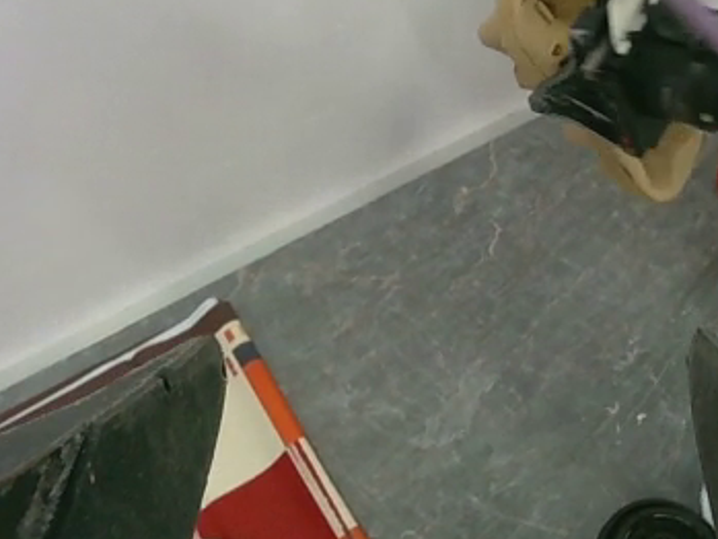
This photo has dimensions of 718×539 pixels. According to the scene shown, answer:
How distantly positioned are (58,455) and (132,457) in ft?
0.060

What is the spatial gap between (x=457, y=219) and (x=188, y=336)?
0.955ft

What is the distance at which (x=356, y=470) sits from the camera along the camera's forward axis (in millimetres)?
698

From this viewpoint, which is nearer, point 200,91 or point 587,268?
point 200,91

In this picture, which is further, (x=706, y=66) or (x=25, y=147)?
(x=25, y=147)

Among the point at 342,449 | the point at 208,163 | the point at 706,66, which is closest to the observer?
the point at 706,66

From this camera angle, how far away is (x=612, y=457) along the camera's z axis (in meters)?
0.666

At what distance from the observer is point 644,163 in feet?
1.642

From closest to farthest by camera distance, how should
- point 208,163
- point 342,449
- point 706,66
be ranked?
point 706,66
point 342,449
point 208,163

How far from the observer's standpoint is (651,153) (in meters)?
0.494

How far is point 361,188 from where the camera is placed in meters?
0.883

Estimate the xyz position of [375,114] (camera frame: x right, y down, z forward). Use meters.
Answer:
(0.018, -0.160, 0.829)

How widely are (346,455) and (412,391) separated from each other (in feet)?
0.266

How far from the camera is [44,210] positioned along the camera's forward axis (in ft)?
2.382

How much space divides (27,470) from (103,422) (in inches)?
0.60

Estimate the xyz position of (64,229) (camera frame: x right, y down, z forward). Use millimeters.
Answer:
(-257, -36, 749)

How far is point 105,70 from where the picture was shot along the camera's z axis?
0.659 meters

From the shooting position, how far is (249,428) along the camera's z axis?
2.395ft

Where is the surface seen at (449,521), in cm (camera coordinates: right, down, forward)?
(7.5, 20.6, 66.0)

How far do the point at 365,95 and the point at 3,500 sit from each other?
749mm

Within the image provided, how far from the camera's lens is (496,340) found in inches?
29.47

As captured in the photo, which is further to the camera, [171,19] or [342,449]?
[342,449]

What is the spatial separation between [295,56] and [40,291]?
321 mm
